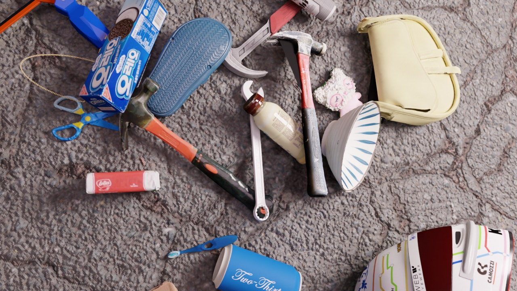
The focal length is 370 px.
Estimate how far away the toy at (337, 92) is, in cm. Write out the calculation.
Endpoints: (329, 76), (362, 104)
Physical span ≈ 8.8 cm
Span in the image = √((362 − 329)² + (104 − 76)²) = 43 px
Distance from the camera = focal length × physical span / span in the image = 370 × 8.8 / 43 = 75.7 cm
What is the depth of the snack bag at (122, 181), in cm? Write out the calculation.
Endpoints: (85, 183), (159, 180)
Physical span ≈ 12.9 cm
Span in the image = √((159 − 85)² + (183 − 180)²) = 74 px
Distance from the camera = focal length × physical span / span in the image = 370 × 12.9 / 74 = 64.5 cm
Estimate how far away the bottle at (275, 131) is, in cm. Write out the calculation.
Endpoints: (243, 105), (305, 158)
Physical span ≈ 15.3 cm
Span in the image = √((305 − 243)² + (158 − 105)²) = 82 px
Distance from the camera = focal length × physical span / span in the image = 370 × 15.3 / 82 = 69.0 cm
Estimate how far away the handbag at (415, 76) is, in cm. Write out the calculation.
Endpoints: (408, 14), (408, 124)
Physical span ≈ 22.6 cm
Span in the image = 124 − 14 = 110 px
Distance from the camera = focal length × physical span / span in the image = 370 × 22.6 / 110 = 76.0 cm
